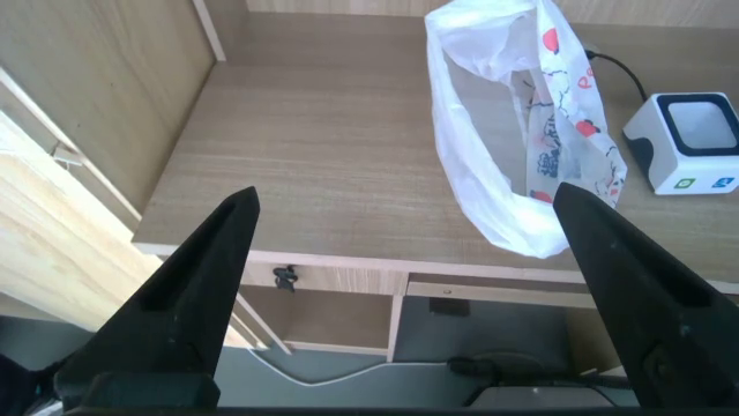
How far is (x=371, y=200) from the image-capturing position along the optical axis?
0.46m

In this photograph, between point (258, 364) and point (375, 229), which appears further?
point (258, 364)

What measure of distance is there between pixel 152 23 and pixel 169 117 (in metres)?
0.11

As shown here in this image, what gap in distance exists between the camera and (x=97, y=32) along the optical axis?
0.38m

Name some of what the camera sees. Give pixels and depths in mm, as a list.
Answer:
- bag (521, 138): 515 mm

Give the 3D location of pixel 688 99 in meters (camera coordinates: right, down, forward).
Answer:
(0.385, -0.142, 0.465)

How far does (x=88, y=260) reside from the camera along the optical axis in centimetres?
56.6

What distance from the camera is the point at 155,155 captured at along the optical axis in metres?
0.48

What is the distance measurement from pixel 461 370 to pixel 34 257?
3.114ft

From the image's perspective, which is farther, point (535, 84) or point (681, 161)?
point (535, 84)

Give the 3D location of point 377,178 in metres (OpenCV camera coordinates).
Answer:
(0.007, -0.047, 0.477)

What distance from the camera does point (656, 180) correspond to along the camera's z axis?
0.46 metres

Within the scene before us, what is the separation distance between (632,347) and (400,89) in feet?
1.74

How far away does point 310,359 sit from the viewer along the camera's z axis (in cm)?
104.6

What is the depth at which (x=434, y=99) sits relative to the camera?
441 mm

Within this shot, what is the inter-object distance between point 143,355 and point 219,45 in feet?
2.02

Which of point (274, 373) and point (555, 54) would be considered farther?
point (274, 373)

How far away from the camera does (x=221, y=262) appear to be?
0.10 m
